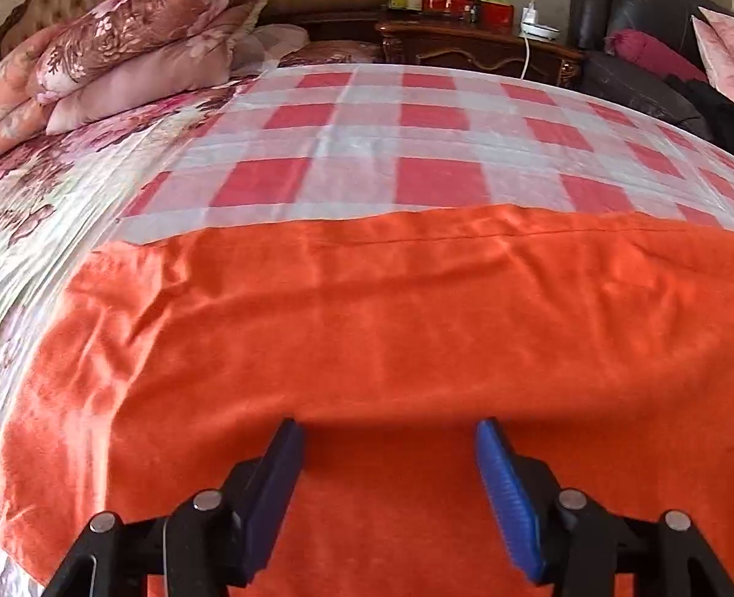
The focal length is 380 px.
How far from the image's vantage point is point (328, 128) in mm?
279

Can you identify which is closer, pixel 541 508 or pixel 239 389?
pixel 541 508

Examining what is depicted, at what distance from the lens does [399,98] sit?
32.4 cm

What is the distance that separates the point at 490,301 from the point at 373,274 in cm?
5.2

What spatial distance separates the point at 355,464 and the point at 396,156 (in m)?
0.200

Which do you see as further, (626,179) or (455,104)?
(455,104)

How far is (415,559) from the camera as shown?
3.80 inches

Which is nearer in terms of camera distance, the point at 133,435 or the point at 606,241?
the point at 133,435

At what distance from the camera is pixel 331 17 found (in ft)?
3.439

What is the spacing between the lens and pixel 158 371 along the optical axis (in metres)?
0.138

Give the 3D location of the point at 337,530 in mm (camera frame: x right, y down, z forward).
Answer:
(-10, 72, 103)

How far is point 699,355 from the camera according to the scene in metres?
0.126

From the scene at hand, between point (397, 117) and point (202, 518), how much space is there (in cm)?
30.8

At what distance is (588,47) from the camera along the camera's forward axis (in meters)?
0.829

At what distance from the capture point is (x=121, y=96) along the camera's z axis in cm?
74.5

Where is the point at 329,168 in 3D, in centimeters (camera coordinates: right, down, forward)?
(-2.5, -8.5, 23.7)

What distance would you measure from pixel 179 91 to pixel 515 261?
0.991 meters

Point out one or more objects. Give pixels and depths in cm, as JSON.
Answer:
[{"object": "wooden nightstand", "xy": [472, 45], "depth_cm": 80.7}]
